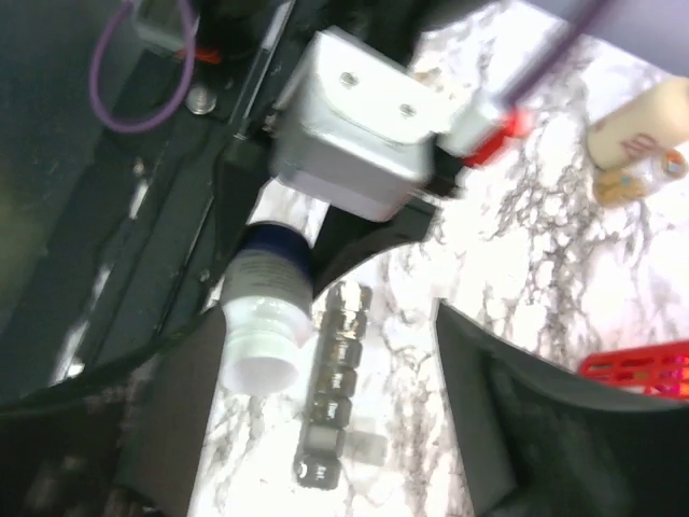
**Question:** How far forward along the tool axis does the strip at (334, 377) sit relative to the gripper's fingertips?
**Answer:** The strip at (334, 377): 10.1 cm.

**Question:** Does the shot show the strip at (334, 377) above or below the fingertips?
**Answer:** In the shot, the strip at (334, 377) is below the fingertips.

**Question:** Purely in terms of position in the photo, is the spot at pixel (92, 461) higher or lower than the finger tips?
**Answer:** The spot at pixel (92, 461) is lower in the photo.

